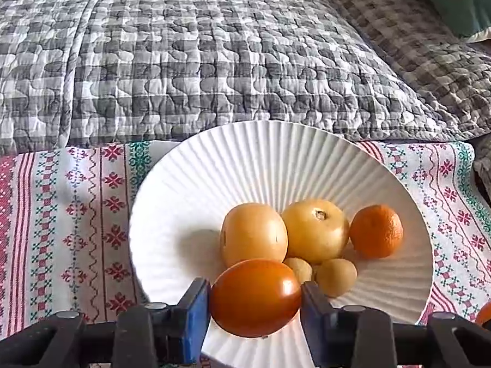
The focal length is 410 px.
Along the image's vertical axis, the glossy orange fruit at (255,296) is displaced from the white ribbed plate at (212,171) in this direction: down.
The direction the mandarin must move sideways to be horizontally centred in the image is left.
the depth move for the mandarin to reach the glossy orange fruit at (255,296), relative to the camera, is closer
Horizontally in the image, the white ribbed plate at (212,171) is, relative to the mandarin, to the left.
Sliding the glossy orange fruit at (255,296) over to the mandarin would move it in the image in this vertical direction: up.
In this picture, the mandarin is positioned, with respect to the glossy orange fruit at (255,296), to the right.
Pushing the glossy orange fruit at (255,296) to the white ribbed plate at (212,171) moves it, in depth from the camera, farther
